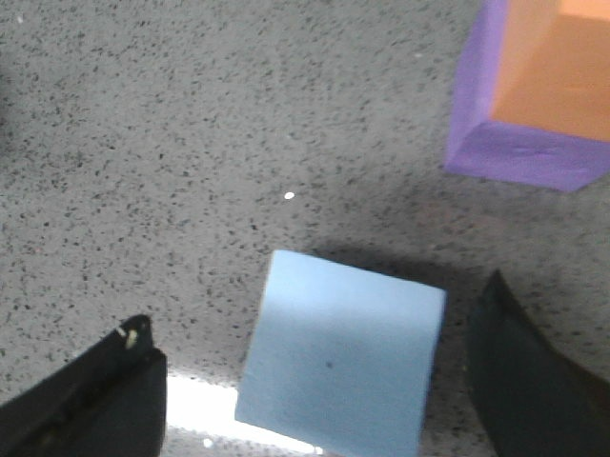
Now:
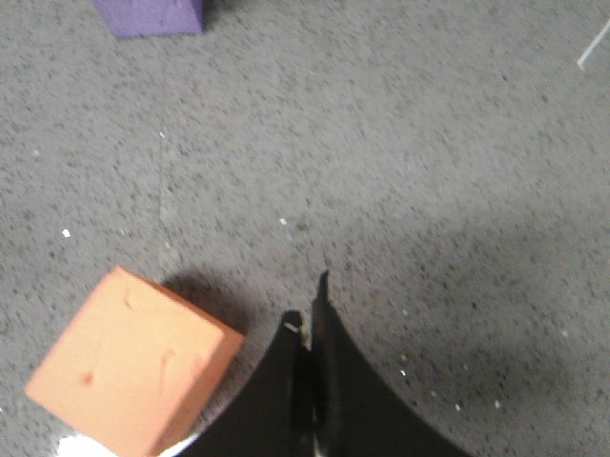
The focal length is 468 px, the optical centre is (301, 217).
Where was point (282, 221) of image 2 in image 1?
out of view
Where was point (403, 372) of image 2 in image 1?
out of view
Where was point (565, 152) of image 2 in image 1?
out of view
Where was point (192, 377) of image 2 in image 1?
out of view
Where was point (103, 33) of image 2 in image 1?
[425, 159]
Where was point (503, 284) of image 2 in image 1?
out of view
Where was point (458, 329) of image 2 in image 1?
out of view
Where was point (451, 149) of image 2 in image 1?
out of view
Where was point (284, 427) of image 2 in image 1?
on the gripper
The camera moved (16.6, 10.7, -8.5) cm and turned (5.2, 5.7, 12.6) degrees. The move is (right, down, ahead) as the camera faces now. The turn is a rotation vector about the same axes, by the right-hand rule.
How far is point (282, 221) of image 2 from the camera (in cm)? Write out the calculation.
Match in image 1: out of view, so can't triangulate
Depth by eye ≈ 27.6 cm
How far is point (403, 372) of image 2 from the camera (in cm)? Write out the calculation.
Match in image 1: out of view, so can't triangulate
Depth by eye ≈ 24.9 cm
